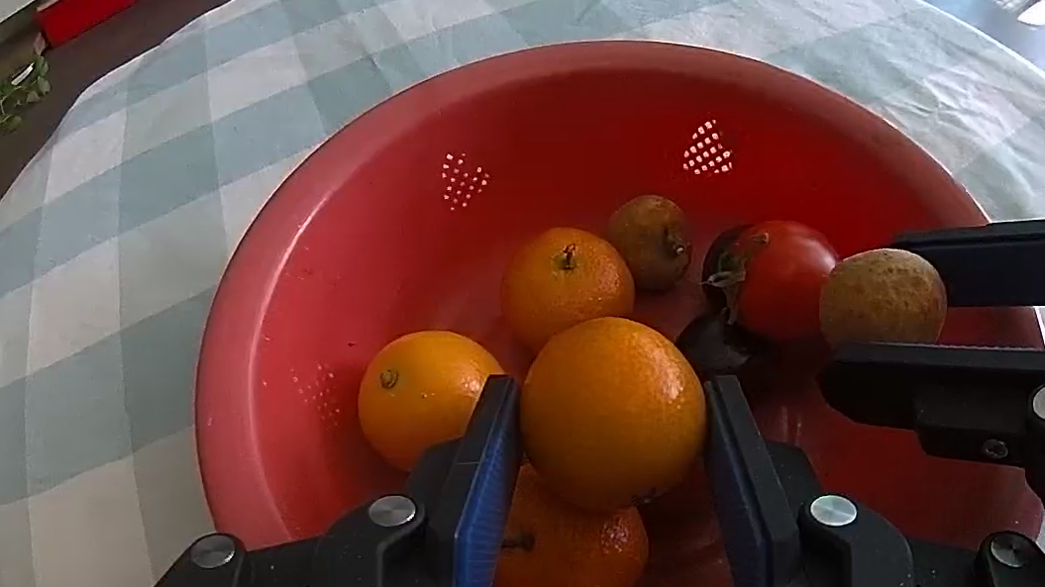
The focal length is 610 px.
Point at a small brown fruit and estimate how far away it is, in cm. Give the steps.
Position in the image: (651, 240)
Opposite edges: (629, 200), (679, 282)
Size in the image = sqrt((679 - 629)^2 + (282 - 200)^2) = 96 px
Real size: about 2.9 cm
Depth = focal length * real size / size in the image = 610 * 2.9 / 96 = 18.4 cm
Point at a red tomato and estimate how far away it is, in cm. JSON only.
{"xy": [778, 274], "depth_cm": 14.6}
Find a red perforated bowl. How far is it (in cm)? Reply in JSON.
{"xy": [312, 299], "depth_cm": 14.2}
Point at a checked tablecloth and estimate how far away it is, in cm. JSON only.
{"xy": [134, 200], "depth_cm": 21.6}
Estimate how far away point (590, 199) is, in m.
0.203
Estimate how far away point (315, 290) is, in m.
0.143
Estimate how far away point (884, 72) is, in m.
0.289
